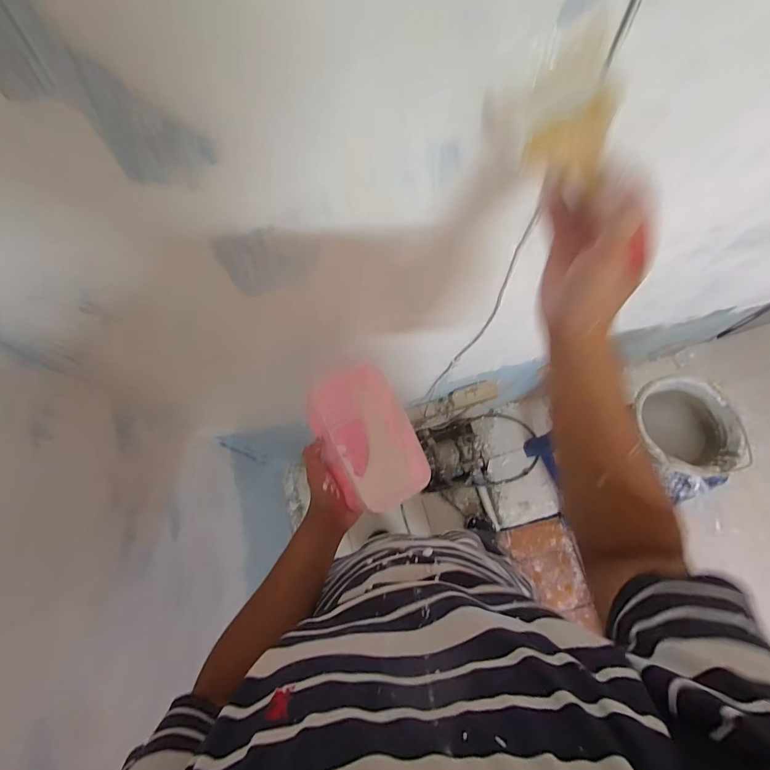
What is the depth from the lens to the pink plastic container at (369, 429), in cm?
55.8
